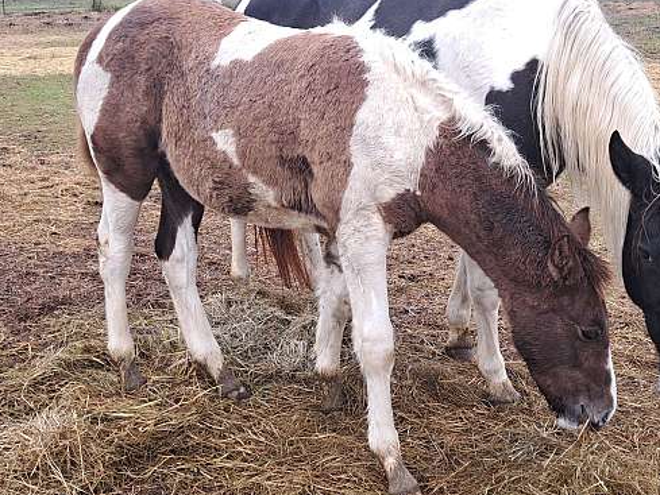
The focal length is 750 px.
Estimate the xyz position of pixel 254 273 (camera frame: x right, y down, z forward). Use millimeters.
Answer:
(-518, 175, 5164)

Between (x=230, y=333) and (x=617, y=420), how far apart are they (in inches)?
78.9

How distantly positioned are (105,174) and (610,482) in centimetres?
255

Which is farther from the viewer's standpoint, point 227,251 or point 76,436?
point 227,251

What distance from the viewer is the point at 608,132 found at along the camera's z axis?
118 inches

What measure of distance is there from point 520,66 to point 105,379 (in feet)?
7.91

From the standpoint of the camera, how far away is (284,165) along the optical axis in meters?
2.93

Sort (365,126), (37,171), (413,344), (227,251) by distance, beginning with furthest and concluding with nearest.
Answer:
(37,171) > (227,251) > (413,344) > (365,126)

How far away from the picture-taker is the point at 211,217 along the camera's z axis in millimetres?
6290

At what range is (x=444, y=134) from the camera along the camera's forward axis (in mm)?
2680

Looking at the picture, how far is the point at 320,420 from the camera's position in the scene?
134 inches

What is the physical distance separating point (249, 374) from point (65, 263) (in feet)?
6.64

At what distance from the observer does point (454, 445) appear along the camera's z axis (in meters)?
3.24

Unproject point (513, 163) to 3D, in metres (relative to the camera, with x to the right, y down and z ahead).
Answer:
(0.65, -0.30, 2.66)

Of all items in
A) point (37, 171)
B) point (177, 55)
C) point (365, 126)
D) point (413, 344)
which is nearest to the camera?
point (365, 126)

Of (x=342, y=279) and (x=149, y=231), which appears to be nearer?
(x=342, y=279)

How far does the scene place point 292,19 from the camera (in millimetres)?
4888

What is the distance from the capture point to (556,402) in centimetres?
281

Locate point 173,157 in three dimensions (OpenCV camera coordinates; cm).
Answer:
(-69, -40, 330)

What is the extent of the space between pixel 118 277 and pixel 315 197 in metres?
1.31

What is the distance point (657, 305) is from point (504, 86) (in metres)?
1.15

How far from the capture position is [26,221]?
19.4 feet
